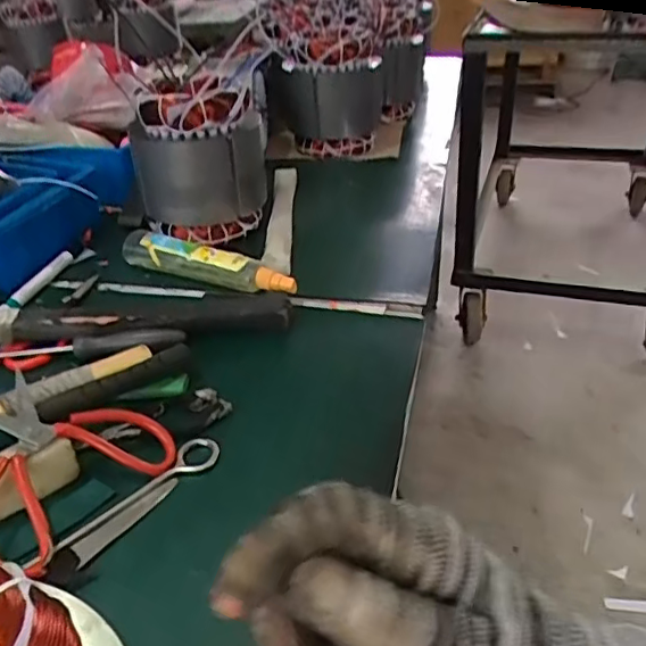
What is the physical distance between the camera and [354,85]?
0.880m

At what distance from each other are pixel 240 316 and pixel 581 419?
111.7 centimetres

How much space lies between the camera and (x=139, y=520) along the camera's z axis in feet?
1.462

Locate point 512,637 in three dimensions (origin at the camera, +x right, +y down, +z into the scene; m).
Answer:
(0.057, 0.095, 0.195)

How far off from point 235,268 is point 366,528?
498 millimetres

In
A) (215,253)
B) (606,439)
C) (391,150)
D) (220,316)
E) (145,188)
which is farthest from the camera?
(606,439)

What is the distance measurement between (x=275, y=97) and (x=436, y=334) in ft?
3.103

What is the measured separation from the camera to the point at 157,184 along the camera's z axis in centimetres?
74.1

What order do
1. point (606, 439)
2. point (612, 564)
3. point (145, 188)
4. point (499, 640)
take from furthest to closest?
point (606, 439) → point (612, 564) → point (145, 188) → point (499, 640)

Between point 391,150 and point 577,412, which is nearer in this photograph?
point 391,150

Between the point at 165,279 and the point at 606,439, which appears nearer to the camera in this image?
the point at 165,279

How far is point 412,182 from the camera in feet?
3.307

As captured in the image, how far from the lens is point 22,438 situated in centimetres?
45.4

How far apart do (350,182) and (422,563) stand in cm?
79.3

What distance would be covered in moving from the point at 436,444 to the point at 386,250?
729 millimetres

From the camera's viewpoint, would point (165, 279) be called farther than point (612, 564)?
No

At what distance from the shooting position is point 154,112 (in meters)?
0.685

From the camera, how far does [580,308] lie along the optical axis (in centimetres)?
166.3

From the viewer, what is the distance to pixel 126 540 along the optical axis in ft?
1.433

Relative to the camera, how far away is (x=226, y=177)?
0.721 m

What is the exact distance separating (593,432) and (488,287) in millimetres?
460

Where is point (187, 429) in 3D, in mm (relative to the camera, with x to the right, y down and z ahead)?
(-110, 86, 523)

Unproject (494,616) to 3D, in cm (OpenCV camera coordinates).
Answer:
(5.2, 9.0, 19.8)
